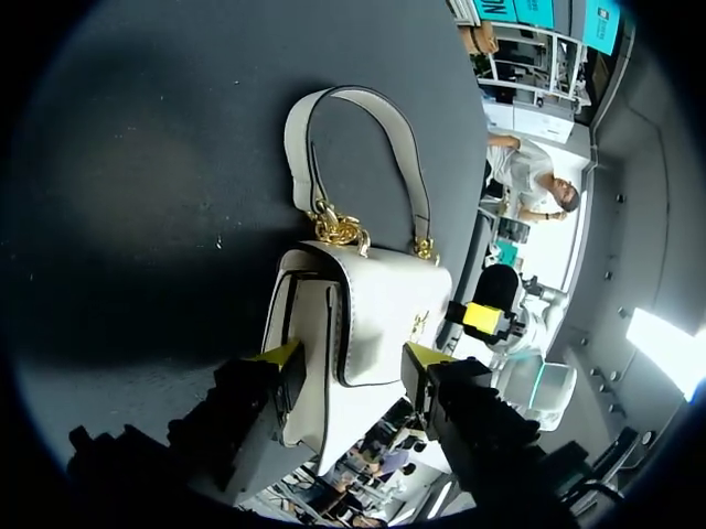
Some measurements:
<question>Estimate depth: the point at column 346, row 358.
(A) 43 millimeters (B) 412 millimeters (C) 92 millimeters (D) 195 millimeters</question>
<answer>C</answer>
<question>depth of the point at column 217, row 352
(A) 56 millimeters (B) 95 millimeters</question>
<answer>B</answer>
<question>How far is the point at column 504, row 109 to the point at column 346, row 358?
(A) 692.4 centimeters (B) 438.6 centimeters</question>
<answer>B</answer>
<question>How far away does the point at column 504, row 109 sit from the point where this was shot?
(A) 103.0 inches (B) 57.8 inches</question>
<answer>A</answer>
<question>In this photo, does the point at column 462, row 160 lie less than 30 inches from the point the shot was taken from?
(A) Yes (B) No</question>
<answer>A</answer>
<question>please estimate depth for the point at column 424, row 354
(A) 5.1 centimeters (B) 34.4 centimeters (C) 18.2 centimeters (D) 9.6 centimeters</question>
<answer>D</answer>
